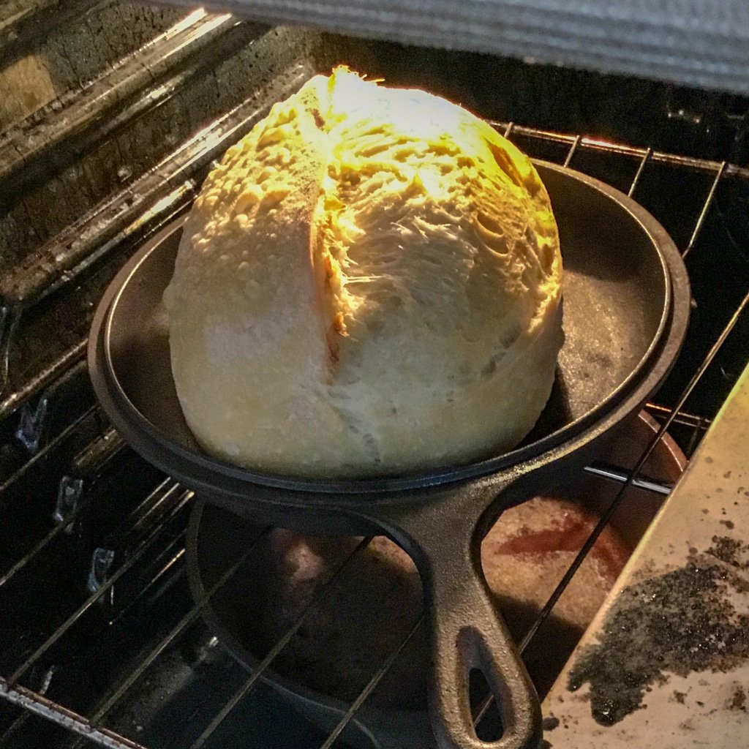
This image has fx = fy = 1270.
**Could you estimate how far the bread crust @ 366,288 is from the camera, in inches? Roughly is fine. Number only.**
22

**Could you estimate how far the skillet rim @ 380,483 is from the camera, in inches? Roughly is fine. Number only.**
21

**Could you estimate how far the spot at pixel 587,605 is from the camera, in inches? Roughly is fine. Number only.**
28

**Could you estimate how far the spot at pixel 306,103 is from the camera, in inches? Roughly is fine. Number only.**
24

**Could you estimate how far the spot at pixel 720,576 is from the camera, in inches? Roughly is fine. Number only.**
21

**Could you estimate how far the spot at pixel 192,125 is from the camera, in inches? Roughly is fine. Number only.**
29

